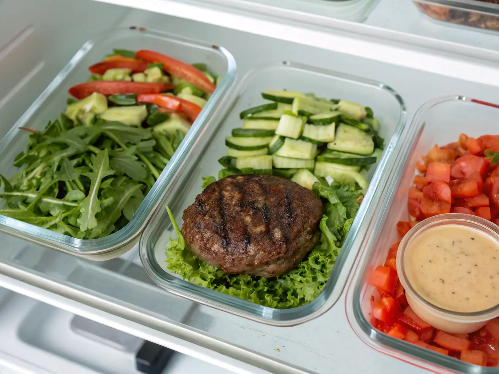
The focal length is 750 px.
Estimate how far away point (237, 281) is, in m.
0.504
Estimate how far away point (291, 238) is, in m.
0.493
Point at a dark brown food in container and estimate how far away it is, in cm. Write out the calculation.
Position in the image: (252, 224)
Edges: (182, 228), (319, 220)
Size in the image = √((319 − 182)² + (228 − 220)²) = 137 px
Real size ≈ 9.1 cm
Distance from the camera = focal length × real size / size in the image = 750 × 9.1 / 137 = 49.8 cm
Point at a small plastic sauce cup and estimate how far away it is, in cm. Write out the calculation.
Position in the image: (459, 317)
Edges: (436, 327), (485, 220)
Size in the image = √((485 − 436)² + (327 − 220)²) = 118 px
Real size ≈ 7.1 cm
Distance from the camera = focal length × real size / size in the image = 750 × 7.1 / 118 = 45.1 cm
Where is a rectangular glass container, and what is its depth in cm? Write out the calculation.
Position in the image: (57, 106)
Edges: (2, 230), (193, 40)
Size in the image = √((193 − 2)² + (230 − 40)²) = 269 px
Real size ≈ 20.5 cm
Distance from the camera = focal length × real size / size in the image = 750 × 20.5 / 269 = 57.2 cm
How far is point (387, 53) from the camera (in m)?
0.414
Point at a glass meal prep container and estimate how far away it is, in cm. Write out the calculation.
Position in the image: (211, 165)
Edges: (178, 295), (358, 77)
Size in the image = √((358 − 178)² + (295 − 77)²) = 283 px
Real size ≈ 20.8 cm
Distance from the camera = focal length × real size / size in the image = 750 × 20.8 / 283 = 55.1 cm
